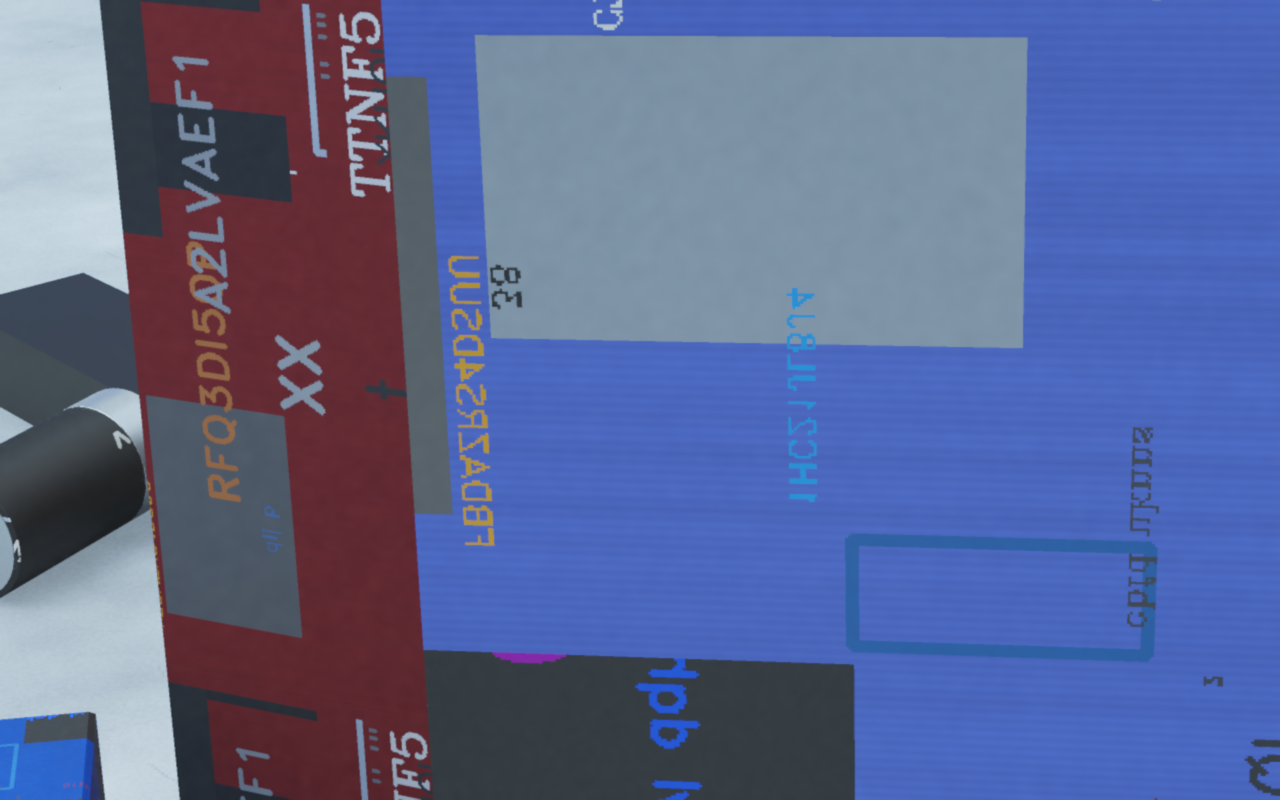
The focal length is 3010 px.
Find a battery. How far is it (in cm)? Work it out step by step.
Location: (70, 484)
Edge pixels: (29, 428), (95, 540)
Size in pixels = √((95 − 29)² + (540 − 428)²) = 130 px
Real size ≈ 2.5 cm
Distance from the camera = focal length × real size ÷ size in pixels = 3010 × 2.5 ÷ 130 = 57.9 cm
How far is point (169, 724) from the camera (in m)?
0.528
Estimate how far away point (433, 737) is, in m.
0.195
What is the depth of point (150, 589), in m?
0.580
